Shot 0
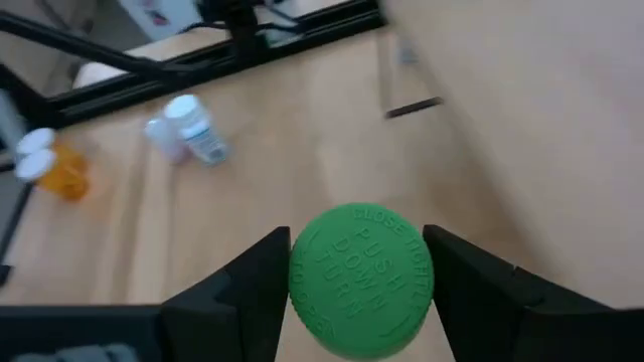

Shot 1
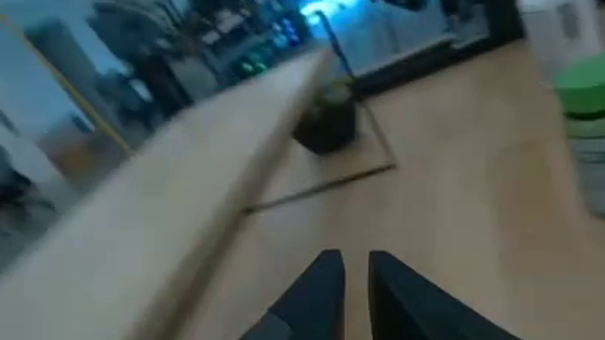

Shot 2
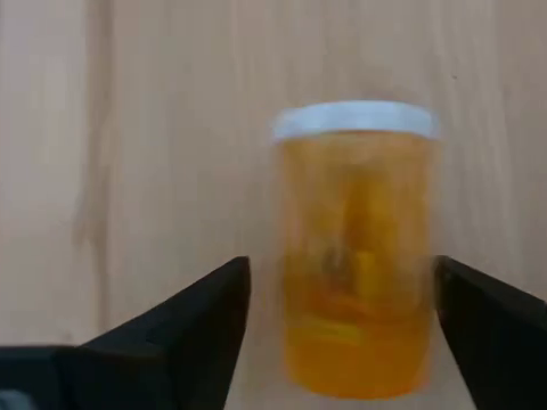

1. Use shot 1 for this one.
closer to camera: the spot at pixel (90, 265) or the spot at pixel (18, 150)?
the spot at pixel (90, 265)
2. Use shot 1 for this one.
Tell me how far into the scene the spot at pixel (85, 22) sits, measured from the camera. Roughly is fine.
4231 millimeters
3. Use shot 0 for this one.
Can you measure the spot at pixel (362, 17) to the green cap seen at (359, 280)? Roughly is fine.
513 millimeters
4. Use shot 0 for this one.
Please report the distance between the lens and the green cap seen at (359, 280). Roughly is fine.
96 millimeters
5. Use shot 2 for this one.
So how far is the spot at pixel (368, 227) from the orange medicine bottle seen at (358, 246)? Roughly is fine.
6 millimeters
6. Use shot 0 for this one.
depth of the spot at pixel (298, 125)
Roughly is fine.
435 millimeters
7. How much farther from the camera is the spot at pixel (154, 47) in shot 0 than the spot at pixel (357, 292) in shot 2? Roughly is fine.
524 millimeters
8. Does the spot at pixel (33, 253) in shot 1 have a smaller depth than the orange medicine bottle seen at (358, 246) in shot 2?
no
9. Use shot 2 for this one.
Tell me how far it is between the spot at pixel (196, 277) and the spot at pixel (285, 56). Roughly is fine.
84 millimeters
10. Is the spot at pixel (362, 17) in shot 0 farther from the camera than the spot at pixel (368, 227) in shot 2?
yes
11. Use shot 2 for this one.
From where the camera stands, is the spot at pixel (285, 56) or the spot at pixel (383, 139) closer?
the spot at pixel (383, 139)
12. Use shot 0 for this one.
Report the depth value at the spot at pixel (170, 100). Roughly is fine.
527 millimeters
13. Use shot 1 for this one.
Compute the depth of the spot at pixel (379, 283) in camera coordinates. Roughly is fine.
88 millimeters
